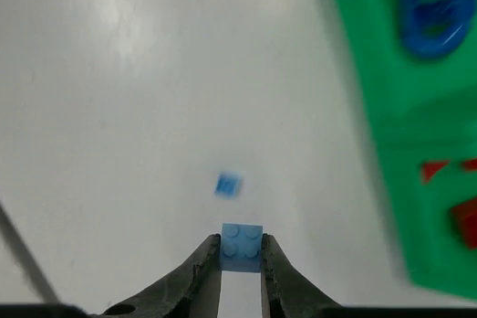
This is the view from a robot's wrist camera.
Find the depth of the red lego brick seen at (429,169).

276 mm.

